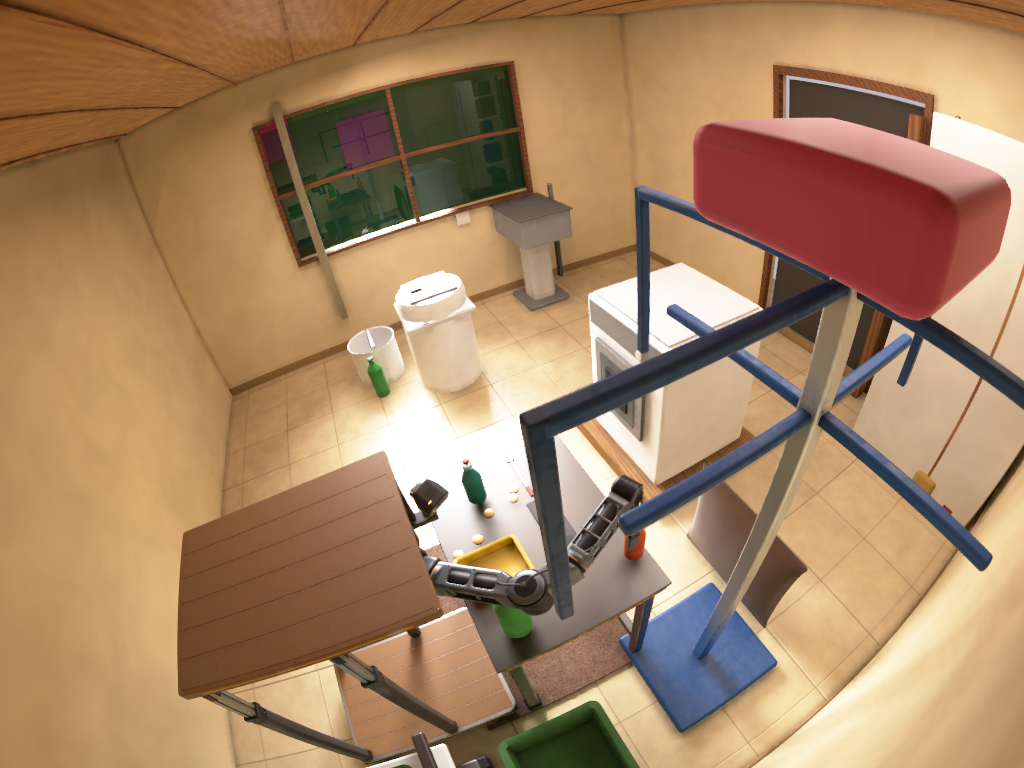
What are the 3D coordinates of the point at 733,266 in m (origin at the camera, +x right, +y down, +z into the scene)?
(2.011, -1.067, 3.854)

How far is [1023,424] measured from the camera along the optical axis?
52.43 inches

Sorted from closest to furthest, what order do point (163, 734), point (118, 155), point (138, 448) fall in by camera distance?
point (163, 734) → point (138, 448) → point (118, 155)

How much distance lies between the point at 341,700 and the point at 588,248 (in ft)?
15.26

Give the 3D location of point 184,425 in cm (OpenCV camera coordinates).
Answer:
(-238.4, 30.2, 283.8)

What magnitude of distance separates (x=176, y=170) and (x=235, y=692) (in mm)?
3763

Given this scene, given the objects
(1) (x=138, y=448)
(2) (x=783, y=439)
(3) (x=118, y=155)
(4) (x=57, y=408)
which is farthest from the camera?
(3) (x=118, y=155)

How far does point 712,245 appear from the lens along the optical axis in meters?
4.00

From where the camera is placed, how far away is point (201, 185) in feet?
9.95

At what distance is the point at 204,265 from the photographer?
338.6 centimetres

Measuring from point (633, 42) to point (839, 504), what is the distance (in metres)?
4.32

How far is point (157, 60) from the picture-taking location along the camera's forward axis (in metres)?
1.16

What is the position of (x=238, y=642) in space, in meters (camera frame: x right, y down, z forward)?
(-0.683, 0.646, 0.912)

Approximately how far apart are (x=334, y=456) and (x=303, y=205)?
6.806 feet

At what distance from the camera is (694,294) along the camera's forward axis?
2.28 meters

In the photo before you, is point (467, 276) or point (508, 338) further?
point (467, 276)

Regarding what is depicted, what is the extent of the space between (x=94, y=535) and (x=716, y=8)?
5.14 meters

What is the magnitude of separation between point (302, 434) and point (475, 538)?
95.42 inches

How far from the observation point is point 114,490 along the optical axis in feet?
5.68

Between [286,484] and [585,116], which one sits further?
[585,116]

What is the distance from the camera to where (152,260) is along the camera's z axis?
9.716 feet

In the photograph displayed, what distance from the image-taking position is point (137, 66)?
1091 millimetres

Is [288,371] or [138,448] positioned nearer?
[138,448]
